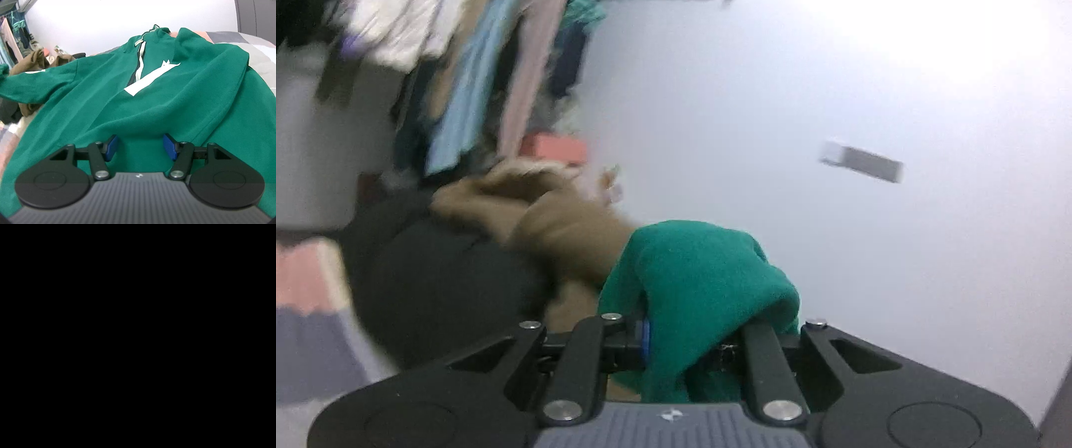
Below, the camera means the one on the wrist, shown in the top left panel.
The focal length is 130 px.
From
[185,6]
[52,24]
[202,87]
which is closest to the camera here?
[202,87]

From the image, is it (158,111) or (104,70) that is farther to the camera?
(104,70)

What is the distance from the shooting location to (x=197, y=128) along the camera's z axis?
0.13 meters

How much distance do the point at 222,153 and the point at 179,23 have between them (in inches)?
59.47

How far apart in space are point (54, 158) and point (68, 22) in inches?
77.87

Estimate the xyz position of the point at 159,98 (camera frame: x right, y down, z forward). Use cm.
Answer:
(2.6, -1.4, 17.6)

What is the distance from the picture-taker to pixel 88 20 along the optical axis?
1.26m

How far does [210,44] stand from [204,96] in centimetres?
16.0

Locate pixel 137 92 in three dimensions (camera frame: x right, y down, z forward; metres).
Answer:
(-0.004, -0.024, 0.186)

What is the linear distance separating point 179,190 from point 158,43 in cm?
42.3

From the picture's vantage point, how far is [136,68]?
31.6 centimetres

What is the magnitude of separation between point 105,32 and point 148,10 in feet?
1.97

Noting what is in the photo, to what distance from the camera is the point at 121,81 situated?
0.28m

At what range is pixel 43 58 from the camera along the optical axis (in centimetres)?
48.3

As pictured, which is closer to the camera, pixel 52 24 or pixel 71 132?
pixel 71 132

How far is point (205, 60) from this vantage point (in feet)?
0.75

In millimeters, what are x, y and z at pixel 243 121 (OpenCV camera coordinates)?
(136, 17, 129)

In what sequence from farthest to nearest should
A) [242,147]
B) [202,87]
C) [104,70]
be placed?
[104,70] > [202,87] > [242,147]

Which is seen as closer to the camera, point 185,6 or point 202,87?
point 202,87

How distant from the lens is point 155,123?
134 mm

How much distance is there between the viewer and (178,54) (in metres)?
0.28

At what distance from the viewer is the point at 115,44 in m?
1.47

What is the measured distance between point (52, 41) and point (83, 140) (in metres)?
2.19
